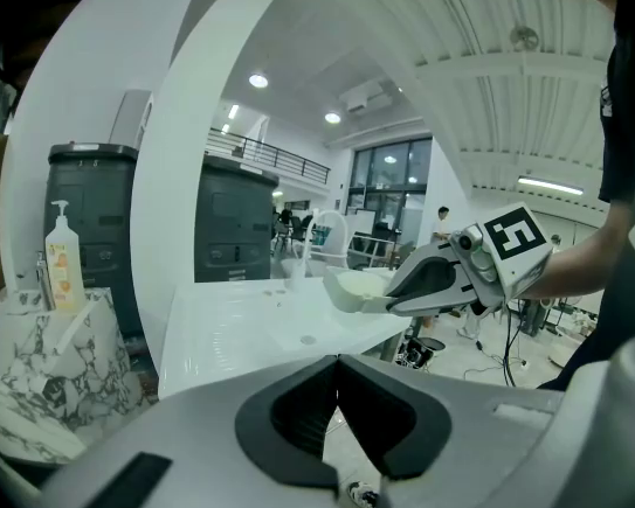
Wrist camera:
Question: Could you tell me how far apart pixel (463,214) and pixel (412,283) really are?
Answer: 5.05 m.

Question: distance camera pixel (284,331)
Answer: 0.53 m.

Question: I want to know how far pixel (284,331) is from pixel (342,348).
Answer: 0.23 m.

